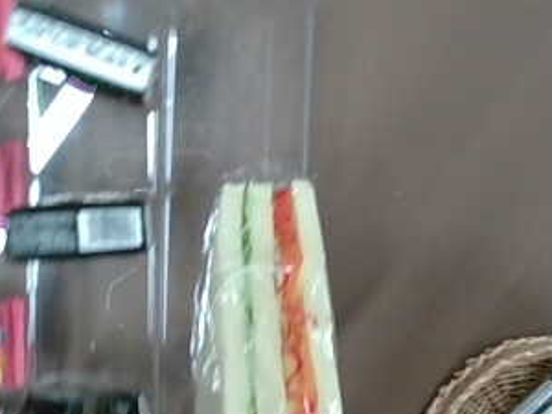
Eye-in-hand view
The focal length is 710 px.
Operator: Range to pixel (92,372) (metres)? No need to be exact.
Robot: Approximately 0.51 m.
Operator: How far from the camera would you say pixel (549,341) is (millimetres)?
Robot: The camera is 520 mm from pixel (549,341).
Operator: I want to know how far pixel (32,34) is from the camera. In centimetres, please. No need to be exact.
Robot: Maybe 36 cm.
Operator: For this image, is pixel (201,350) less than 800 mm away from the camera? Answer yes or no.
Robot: Yes.
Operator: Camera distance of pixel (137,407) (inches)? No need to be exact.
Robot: Close to 16 in.
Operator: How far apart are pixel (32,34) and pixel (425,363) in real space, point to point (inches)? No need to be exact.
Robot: 14 in
